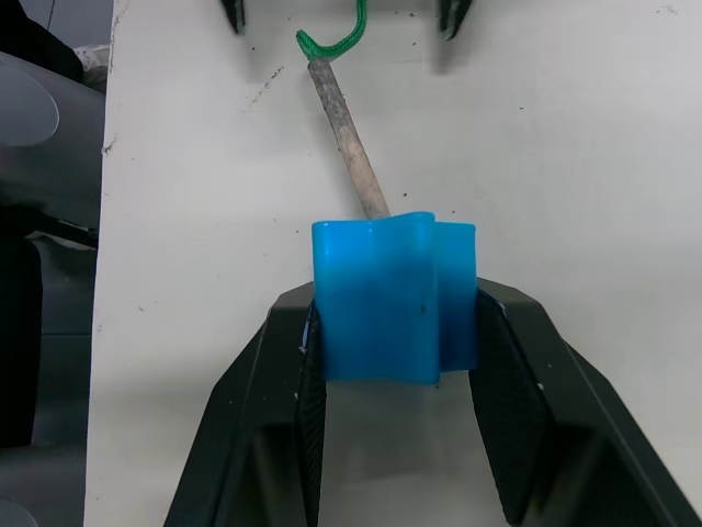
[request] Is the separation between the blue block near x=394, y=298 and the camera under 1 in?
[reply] No
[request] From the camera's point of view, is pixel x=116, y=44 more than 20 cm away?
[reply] No
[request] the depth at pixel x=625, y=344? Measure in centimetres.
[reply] Somewhere near 9.9 cm.
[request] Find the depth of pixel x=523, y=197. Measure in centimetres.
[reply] That's 11.0 cm.
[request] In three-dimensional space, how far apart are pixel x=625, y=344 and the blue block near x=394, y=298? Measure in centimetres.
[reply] My estimate is 6.1 cm.
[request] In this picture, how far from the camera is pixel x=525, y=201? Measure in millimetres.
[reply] Close to 109 mm.
